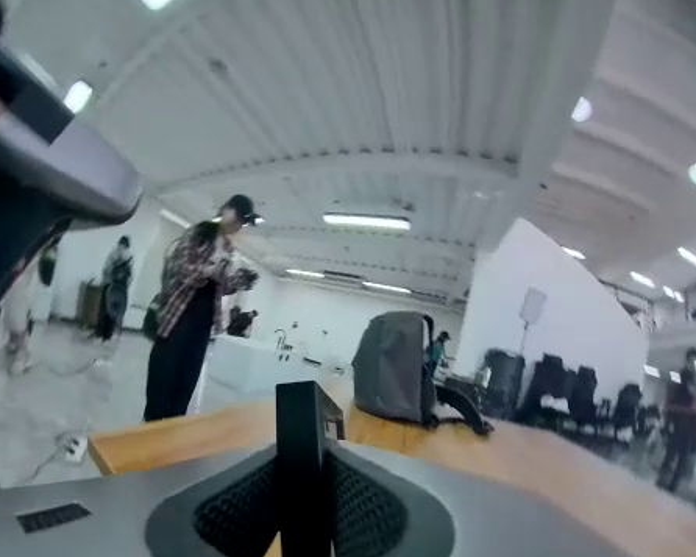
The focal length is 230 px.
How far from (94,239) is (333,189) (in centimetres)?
387.4

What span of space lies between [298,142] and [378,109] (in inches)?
38.39

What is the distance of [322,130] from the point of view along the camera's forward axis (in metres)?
2.296

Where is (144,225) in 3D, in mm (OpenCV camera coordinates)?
(-3553, -1119, 3276)

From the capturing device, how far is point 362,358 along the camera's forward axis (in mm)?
604

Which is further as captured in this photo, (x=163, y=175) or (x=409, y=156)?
(x=163, y=175)

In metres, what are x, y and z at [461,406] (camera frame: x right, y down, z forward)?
(0.383, 0.397, 0.673)

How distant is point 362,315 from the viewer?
195.18 inches

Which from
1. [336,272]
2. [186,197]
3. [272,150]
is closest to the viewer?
[272,150]

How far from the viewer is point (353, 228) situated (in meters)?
4.213

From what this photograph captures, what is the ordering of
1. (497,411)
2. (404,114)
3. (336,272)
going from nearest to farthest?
(497,411) < (404,114) < (336,272)

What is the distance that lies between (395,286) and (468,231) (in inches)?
74.12

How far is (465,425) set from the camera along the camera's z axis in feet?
1.993

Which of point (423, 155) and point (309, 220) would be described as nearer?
point (423, 155)

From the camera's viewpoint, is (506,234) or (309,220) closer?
(506,234)

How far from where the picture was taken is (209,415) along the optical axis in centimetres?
29.4

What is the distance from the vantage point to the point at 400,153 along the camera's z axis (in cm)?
237.7

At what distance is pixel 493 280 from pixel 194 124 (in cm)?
429.4

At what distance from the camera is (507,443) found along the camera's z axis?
1.615ft

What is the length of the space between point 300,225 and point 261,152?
1.808 m

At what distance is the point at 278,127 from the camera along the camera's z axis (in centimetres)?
231.3

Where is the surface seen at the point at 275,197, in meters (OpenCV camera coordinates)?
(-1.113, -1.323, 3.600)

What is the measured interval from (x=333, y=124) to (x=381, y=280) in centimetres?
323.5
